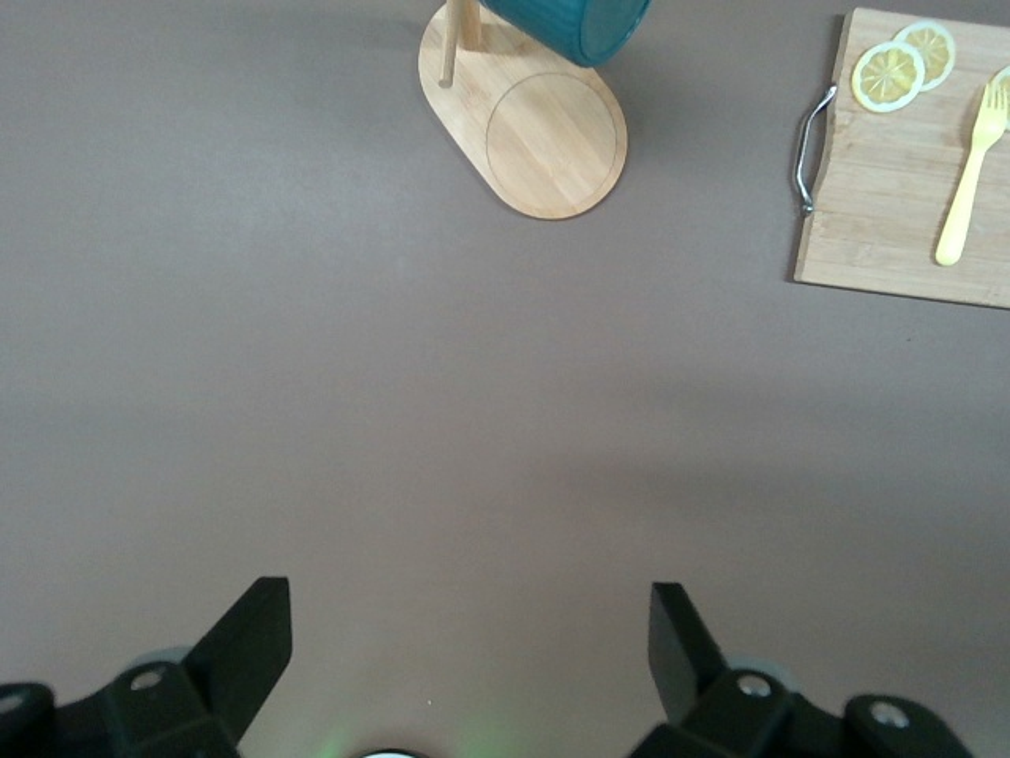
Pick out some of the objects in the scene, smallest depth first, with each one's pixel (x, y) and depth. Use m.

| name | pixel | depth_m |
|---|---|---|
| lemon slice | [931, 40] | 0.533 |
| lemon slice | [889, 75] | 0.536 |
| yellow fork | [977, 146] | 0.545 |
| wooden mug holder | [545, 131] | 0.554 |
| wooden cutting board | [886, 183] | 0.557 |

